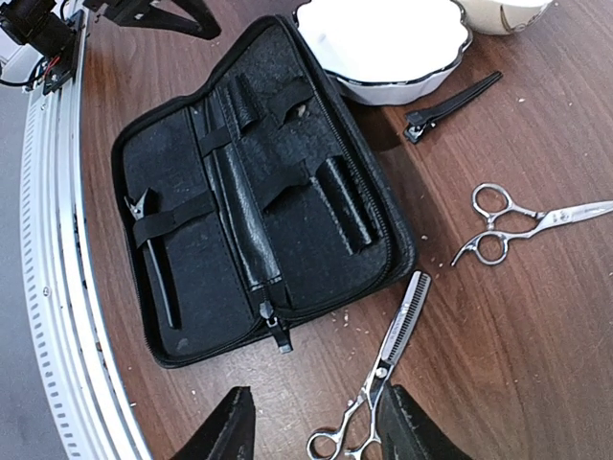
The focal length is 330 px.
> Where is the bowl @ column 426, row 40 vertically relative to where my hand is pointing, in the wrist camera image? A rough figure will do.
up 13 centimetres
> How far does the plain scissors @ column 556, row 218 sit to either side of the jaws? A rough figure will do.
right 18 centimetres
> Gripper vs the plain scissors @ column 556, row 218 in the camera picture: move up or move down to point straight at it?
up
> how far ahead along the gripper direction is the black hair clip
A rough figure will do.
16 centimetres
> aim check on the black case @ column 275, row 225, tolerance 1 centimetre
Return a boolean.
false
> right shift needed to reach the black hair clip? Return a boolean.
true
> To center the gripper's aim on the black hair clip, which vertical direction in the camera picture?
up
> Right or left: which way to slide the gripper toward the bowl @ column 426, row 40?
right
